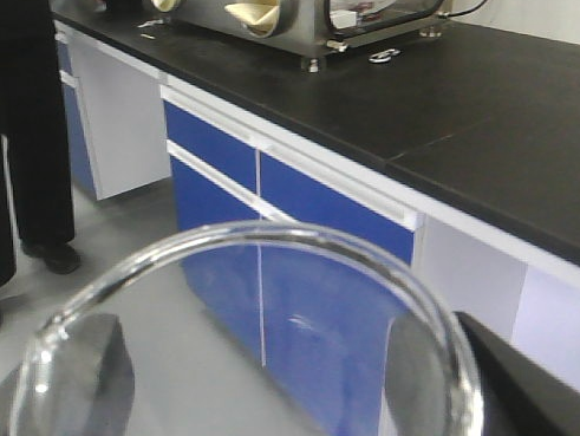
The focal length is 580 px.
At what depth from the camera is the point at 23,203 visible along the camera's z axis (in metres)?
1.84

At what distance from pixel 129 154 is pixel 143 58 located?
2.678ft

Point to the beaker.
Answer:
(241, 238)

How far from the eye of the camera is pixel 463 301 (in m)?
1.05

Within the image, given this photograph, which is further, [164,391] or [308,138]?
[308,138]

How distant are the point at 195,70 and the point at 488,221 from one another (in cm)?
75.7

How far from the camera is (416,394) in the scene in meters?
0.11

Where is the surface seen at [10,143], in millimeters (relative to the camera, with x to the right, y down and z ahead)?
(-833, -222, 1702)

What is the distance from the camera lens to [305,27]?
1164 millimetres

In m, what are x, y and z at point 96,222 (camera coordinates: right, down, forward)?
(-0.746, 0.019, 2.220)

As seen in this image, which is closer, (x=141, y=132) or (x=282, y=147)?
(x=282, y=147)

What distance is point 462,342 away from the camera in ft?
0.33

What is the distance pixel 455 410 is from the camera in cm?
9.1

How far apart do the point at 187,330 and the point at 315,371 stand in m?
0.03

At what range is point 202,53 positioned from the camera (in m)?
1.36

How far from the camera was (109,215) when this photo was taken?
2270 mm

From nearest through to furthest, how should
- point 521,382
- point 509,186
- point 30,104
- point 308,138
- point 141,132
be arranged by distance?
point 521,382 → point 509,186 → point 308,138 → point 30,104 → point 141,132

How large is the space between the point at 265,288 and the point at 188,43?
1.43 metres
